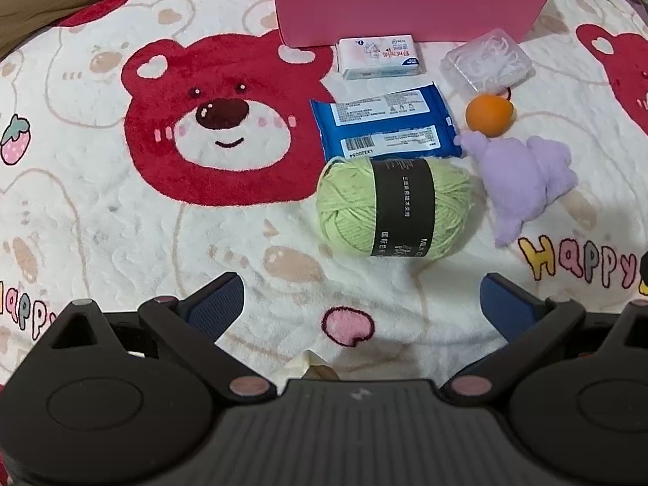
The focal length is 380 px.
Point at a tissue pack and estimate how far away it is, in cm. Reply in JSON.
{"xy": [381, 57], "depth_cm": 37.1}
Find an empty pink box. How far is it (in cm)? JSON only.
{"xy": [404, 2], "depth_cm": 33.6}
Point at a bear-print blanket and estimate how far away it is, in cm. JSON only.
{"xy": [100, 200], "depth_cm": 31.2}
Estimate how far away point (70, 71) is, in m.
0.366
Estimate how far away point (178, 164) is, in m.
0.330
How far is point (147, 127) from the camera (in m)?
0.343
